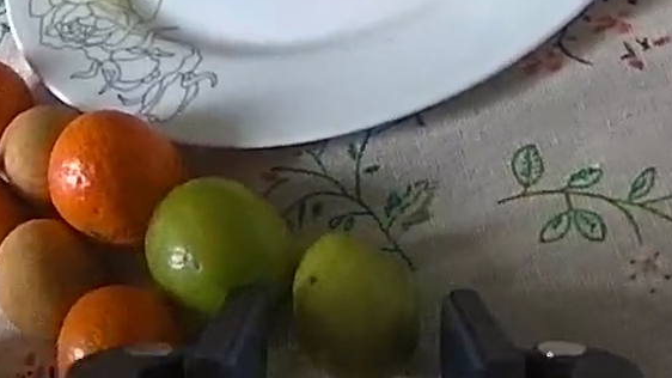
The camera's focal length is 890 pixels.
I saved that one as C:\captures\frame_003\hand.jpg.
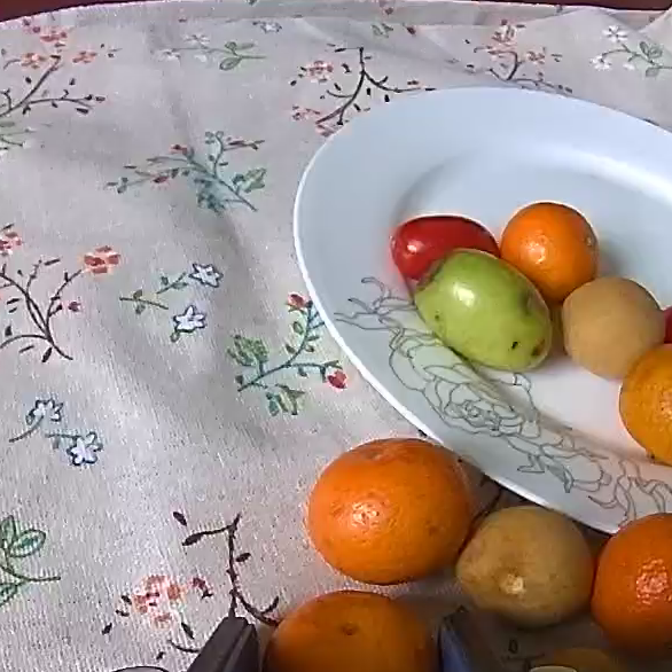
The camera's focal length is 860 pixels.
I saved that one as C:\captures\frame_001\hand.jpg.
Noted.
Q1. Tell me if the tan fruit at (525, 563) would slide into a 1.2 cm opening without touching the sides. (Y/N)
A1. N.

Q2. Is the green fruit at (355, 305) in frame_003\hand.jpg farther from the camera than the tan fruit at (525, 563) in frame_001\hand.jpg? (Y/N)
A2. N.

